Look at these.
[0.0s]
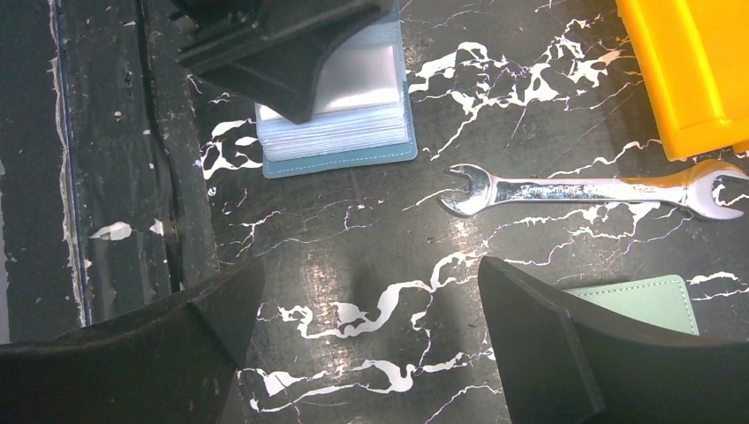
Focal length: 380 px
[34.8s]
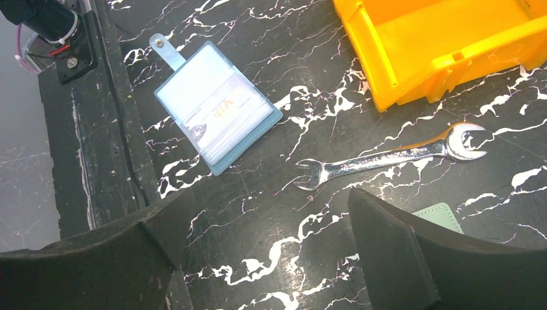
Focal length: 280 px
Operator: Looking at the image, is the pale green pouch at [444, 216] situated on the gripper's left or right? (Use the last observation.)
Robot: right
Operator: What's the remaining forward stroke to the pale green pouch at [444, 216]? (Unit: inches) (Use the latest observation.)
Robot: 0.9
